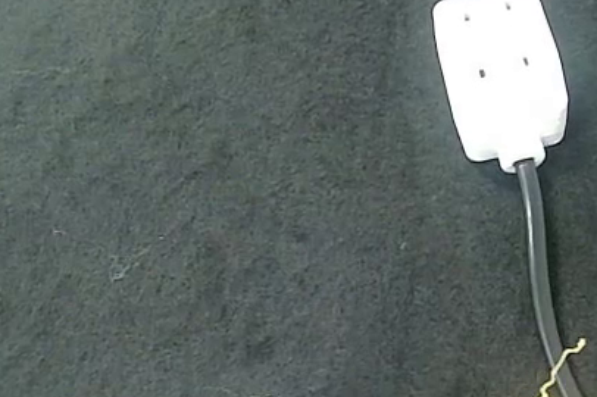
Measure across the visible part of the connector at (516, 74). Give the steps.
True span: about 3.1 cm
Endpoints: (448, 93), (560, 63)
Span in pixels = sqrt((560 - 448)^2 + (93 - 63)^2) = 116 px
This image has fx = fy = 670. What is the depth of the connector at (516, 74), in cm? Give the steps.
Depth = focal length * true span / span in pixels = 670 * 3.1 / 116 = 17.9 cm
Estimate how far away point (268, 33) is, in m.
0.244
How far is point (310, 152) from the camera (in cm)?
21.8
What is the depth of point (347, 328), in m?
0.190
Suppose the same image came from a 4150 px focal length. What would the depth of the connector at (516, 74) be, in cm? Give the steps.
Depth = focal length * true span / span in pixels = 4150 * 3.1 / 116 = 110.9 cm
